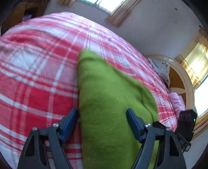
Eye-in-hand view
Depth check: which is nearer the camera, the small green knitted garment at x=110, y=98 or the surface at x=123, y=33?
the small green knitted garment at x=110, y=98
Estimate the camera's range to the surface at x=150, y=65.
about 0.996 metres
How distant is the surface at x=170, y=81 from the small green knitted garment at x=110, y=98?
about 1.403 metres
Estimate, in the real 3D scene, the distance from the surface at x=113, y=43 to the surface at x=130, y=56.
about 0.139 metres
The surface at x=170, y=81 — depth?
about 0.948 metres
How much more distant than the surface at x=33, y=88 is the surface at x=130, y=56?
about 0.390 metres
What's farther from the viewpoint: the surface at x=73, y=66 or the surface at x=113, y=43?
the surface at x=113, y=43
